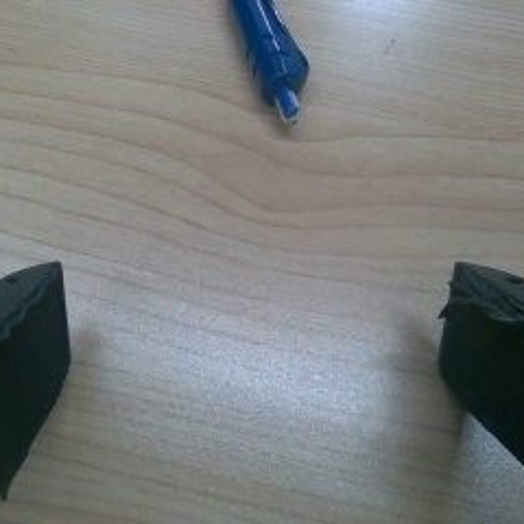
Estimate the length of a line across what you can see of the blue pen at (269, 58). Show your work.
Actual size ≈ 1.4 cm
Edge pixels: (252, 65), (298, 48)
Size in pixels = √((298 − 252)² + (65 − 48)²) = 49 px
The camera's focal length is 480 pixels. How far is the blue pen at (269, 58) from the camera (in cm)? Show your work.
Distance from the camera = focal length × actual size ÷ size in pixels = 480 × 1.4 ÷ 49 = 13.7 cm
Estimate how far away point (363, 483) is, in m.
0.091
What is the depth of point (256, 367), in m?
0.101
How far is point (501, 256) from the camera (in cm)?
11.4
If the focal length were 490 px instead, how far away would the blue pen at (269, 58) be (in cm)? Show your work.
Distance from the camera = focal length × actual size ÷ size in pixels = 490 × 1.4 ÷ 49 = 14.0 cm
